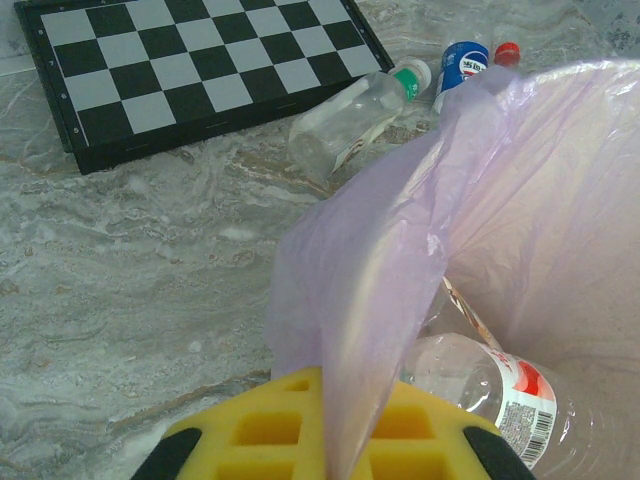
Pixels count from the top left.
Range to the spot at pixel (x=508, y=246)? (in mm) 202 mm
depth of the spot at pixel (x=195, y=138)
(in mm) 410 mm
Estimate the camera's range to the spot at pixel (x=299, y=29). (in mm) 450 mm
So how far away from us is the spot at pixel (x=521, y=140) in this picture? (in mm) 138 mm
